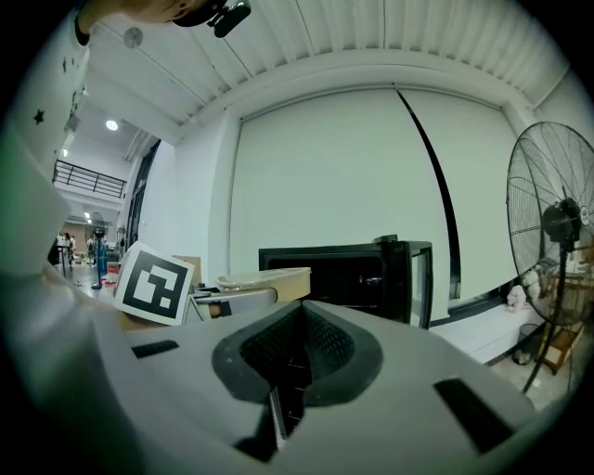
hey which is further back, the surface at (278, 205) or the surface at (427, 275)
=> the surface at (278, 205)
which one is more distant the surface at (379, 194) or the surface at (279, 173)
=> the surface at (279, 173)
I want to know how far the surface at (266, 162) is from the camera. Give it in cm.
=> 119.2cm
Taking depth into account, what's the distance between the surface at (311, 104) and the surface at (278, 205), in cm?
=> 114.4cm
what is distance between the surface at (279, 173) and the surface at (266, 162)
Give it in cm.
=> 20.0cm
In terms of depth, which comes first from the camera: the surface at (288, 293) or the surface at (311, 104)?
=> the surface at (288, 293)
